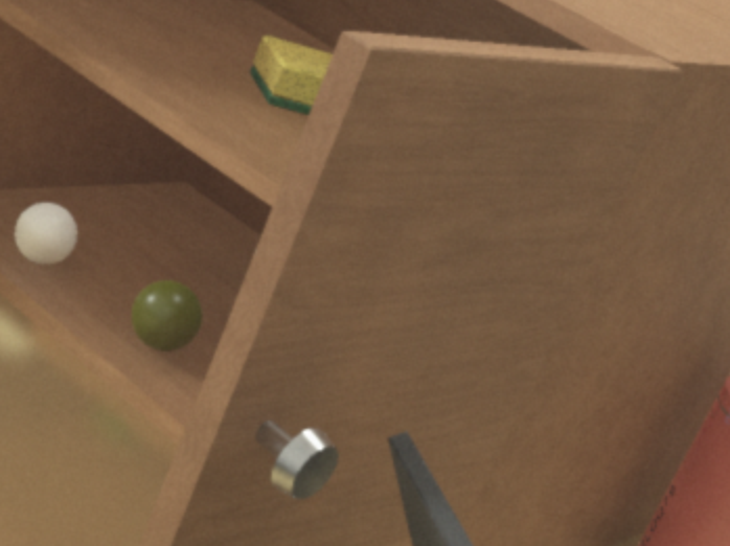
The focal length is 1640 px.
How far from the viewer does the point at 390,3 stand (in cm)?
114.2

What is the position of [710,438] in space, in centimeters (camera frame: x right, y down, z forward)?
(19.5, 9.4, 94.6)

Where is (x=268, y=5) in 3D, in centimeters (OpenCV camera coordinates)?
(-7.1, -19.7, 120.7)

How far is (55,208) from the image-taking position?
102.2cm

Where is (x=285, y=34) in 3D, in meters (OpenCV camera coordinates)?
(-0.056, -0.169, 1.160)

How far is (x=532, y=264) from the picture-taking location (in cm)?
71.4

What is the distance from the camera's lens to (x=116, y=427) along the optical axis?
2.987 ft

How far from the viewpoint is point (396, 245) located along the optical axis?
62.4 centimetres

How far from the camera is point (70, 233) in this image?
3.351ft

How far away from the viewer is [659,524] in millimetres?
971

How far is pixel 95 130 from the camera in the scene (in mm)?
1159

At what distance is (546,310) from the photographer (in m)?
0.75
